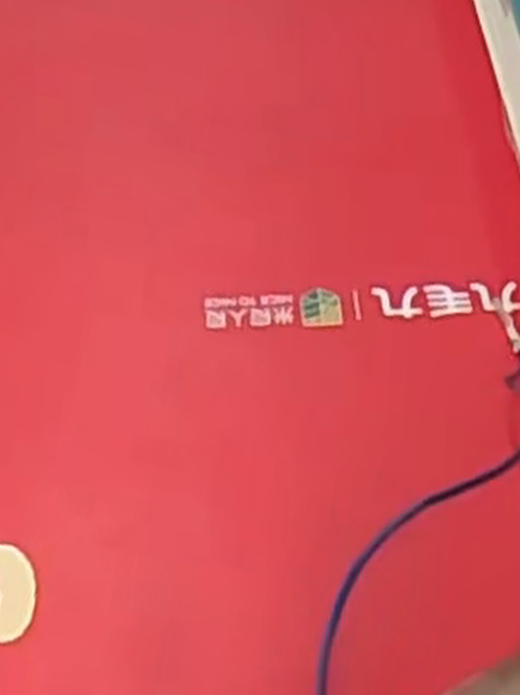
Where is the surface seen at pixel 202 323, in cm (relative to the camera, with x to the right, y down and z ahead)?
(-1.5, -0.6, 28.2)

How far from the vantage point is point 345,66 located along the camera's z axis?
1.162 feet

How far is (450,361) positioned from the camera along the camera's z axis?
0.909ft

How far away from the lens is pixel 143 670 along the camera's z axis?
23.1 centimetres

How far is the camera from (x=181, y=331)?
282mm

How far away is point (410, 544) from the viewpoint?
0.247m

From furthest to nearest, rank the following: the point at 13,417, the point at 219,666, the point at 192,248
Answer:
the point at 192,248 → the point at 13,417 → the point at 219,666

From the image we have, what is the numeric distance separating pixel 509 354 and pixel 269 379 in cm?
5.9

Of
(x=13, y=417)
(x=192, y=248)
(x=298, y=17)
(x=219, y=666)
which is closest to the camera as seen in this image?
(x=219, y=666)

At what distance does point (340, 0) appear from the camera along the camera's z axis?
0.371 metres

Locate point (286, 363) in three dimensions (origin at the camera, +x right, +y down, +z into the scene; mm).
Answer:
(7, 4, 277)

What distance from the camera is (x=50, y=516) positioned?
25.2 cm

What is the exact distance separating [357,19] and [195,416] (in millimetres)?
166

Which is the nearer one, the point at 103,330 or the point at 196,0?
the point at 103,330

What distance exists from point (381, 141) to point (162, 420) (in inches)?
4.58

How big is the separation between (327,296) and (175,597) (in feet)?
0.290

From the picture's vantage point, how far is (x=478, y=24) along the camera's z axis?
1.163 feet

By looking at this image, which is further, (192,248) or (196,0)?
(196,0)

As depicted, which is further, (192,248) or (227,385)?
(192,248)

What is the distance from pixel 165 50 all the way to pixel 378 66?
69 millimetres

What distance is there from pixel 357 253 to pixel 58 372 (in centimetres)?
8.4

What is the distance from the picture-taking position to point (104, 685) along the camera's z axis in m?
0.228

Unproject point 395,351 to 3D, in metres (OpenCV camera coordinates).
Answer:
(0.034, 0.001, 0.280)
